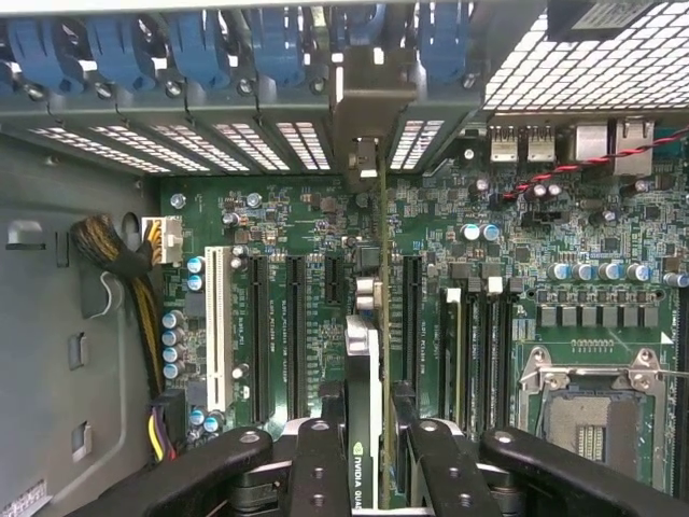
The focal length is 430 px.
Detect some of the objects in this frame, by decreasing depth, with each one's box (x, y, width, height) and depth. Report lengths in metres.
1. black pcie slot: [248, 255, 25, 168], 0.230 m
2. silver blue capacitor: [161, 327, 24, 20], 0.228 m
3. silver blue capacitor: [189, 407, 18, 20], 0.228 m
4. silver blue capacitor: [161, 309, 23, 21], 0.228 m
5. black pcie slot: [285, 256, 24, 163], 0.226 m
6. silver blue capacitor: [187, 275, 16, 17], 0.225 m
7. silver blue capacitor: [186, 256, 19, 19], 0.225 m
8. black pcie slot: [403, 256, 19, 137], 0.222 m
9. silver blue capacitor: [479, 224, 21, 18], 0.221 m
10. green motherboard: [161, 141, 528, 351], 0.220 m
11. white pci slot: [205, 247, 29, 164], 0.219 m
12. white power connector: [141, 216, 42, 50], 0.216 m
13. silver blue capacitor: [627, 264, 24, 18], 0.215 m
14. black yellow cable bundle: [70, 214, 94, 186], 0.164 m
15. blue plastic latch: [332, 4, 53, 48], 0.108 m
16. blue plastic latch: [8, 18, 77, 77], 0.105 m
17. blue plastic latch: [86, 15, 70, 78], 0.104 m
18. blue plastic latch: [250, 8, 56, 78], 0.102 m
19. blue plastic latch: [167, 11, 63, 79], 0.102 m
20. blue plastic latch: [419, 2, 49, 82], 0.099 m

